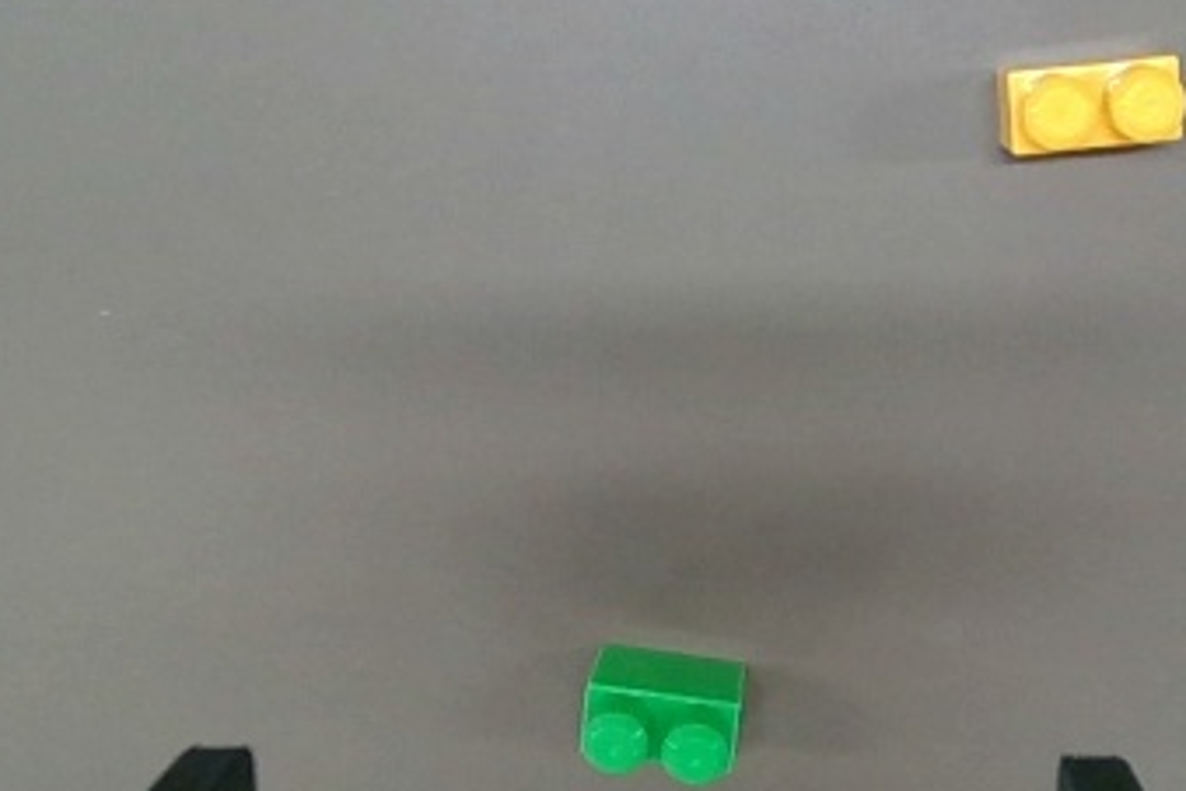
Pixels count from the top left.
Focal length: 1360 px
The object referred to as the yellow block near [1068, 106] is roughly 6.3 centimeters long.
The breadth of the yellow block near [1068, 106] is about 3.1 centimeters.
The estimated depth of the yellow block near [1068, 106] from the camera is 48.5 centimeters.
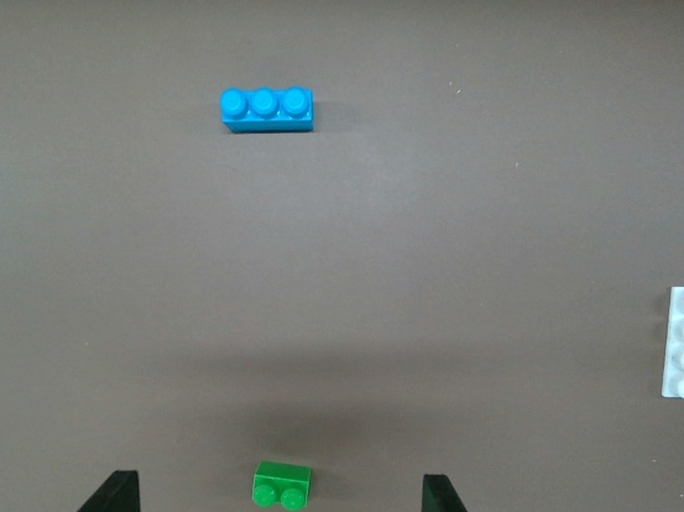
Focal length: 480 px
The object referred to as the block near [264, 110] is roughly 9.3 centimeters long.
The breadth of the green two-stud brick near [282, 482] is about 4.1 centimeters.
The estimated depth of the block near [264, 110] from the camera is 48.1 centimeters.
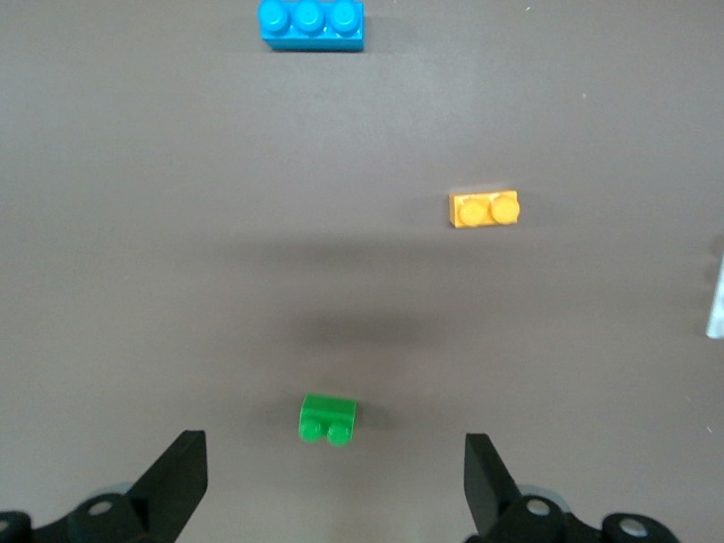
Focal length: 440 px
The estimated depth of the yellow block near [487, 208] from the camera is 43.0 centimeters.
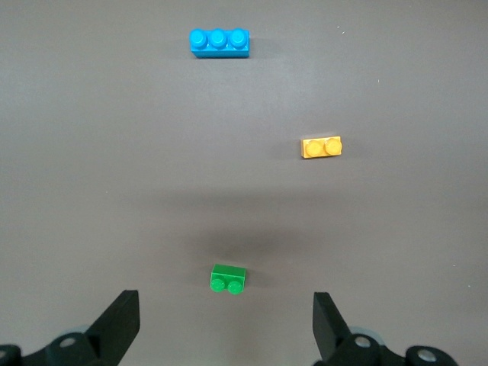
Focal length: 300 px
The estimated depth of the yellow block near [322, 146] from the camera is 48.6 centimeters.
